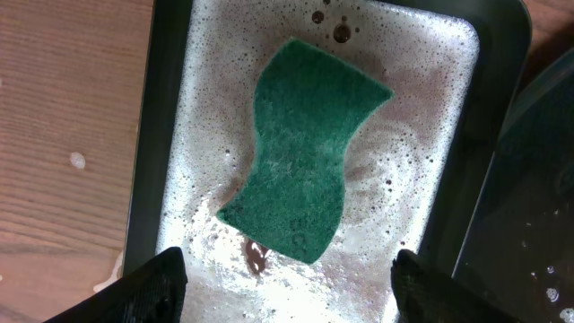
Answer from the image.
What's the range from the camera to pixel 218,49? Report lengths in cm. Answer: The depth is 17.6 cm.
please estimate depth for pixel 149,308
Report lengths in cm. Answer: Roughly 7.5 cm.
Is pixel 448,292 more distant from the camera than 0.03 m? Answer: yes
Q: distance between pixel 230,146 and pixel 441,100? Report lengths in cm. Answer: About 13.6 cm.
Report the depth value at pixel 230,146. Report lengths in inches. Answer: That's 7.3 in.
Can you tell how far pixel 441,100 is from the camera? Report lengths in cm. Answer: Around 18.1 cm.
